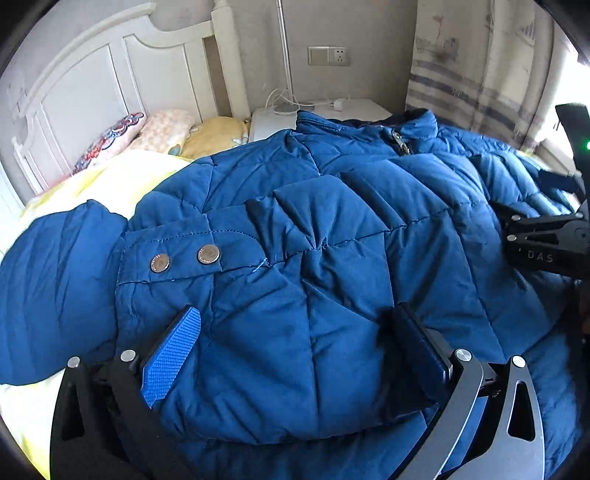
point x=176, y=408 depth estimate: 3 in
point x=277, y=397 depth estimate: 3 in
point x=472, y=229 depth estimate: 5 in
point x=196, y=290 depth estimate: 5 in
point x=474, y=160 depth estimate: 7 in
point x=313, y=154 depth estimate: 8 in
